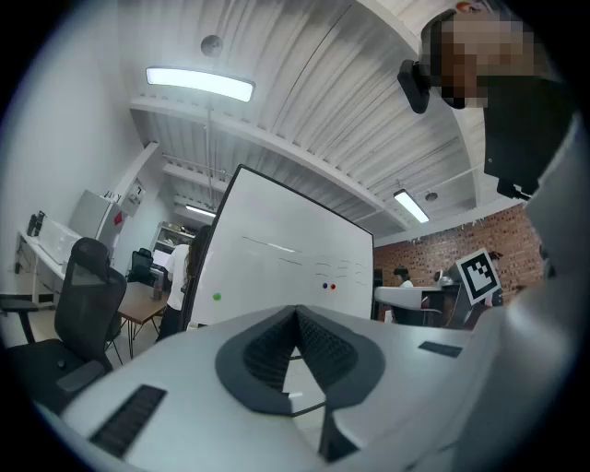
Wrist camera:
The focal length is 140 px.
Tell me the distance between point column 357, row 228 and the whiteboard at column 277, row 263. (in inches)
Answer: 30.8
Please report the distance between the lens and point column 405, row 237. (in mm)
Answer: 3135
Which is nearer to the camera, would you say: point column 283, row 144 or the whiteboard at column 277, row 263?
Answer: whiteboard at column 277, row 263
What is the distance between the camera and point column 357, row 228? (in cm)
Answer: 111.2
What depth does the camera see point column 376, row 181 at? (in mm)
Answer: 2178
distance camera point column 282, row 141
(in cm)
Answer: 169.7
